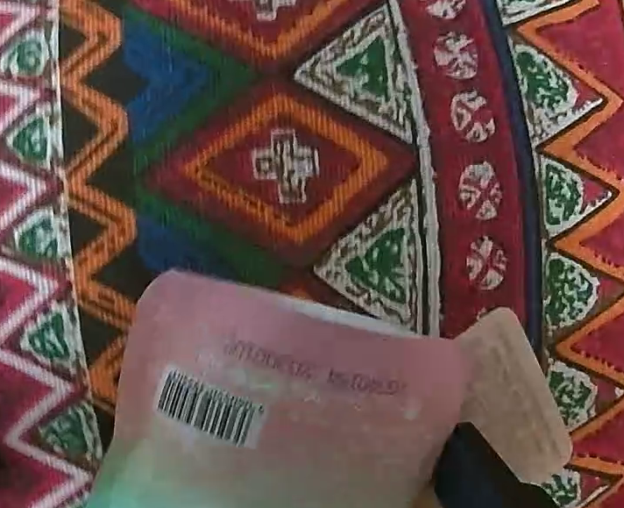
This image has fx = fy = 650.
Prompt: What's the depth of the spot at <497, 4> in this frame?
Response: Around 11.5 cm.

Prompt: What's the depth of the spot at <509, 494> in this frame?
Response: Around 7.3 cm.

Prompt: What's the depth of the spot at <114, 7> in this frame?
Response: Around 10.0 cm.

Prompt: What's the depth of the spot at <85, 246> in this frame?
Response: Around 10.0 cm.

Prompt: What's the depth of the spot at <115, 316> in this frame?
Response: Around 10.2 cm.

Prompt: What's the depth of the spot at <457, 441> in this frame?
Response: Around 10.0 cm.

